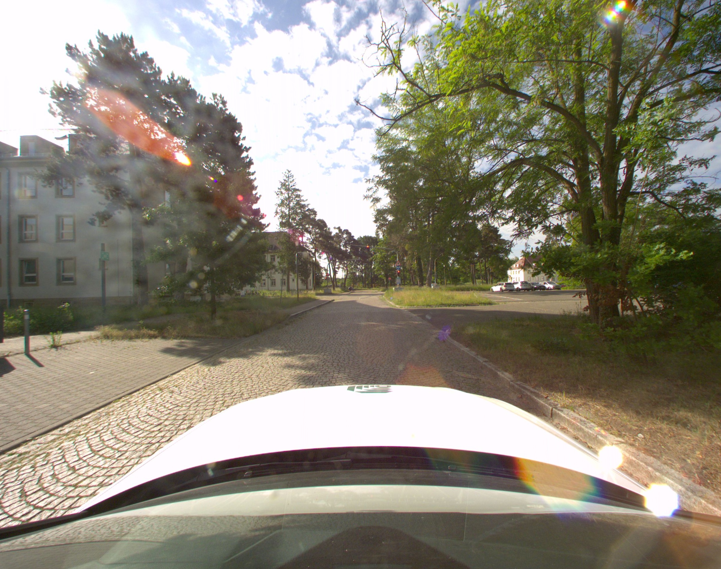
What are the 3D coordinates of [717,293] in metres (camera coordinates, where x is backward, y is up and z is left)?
(-5.40, -0.22, -7.06)

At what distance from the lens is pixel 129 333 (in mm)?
8983

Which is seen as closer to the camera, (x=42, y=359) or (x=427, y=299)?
(x=42, y=359)

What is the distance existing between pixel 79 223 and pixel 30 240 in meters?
4.31

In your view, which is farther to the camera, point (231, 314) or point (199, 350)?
point (231, 314)

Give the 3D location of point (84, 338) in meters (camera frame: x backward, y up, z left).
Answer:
(-8.66, -1.77, 9.01)

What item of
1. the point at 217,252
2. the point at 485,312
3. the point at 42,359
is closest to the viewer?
the point at 42,359

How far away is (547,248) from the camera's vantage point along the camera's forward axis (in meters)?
4.09

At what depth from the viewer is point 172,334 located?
906 centimetres

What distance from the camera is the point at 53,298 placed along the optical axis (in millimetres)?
21661

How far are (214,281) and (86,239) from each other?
19006 mm

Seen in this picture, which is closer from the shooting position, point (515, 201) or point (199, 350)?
point (515, 201)

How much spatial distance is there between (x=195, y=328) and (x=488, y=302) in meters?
17.4

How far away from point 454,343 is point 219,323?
919 cm

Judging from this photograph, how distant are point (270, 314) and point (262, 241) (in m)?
4.13

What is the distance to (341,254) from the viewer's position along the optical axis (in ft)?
196

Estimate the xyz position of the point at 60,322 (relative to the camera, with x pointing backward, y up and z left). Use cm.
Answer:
(-1029, -150, 1163)

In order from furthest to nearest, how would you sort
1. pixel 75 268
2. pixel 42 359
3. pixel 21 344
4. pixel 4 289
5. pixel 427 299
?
pixel 75 268 > pixel 4 289 > pixel 427 299 > pixel 21 344 > pixel 42 359

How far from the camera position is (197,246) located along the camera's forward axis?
11.2 metres

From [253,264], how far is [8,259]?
25892 millimetres

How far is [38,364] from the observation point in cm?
599

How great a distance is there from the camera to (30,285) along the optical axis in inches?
851

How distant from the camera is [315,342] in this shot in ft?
24.0
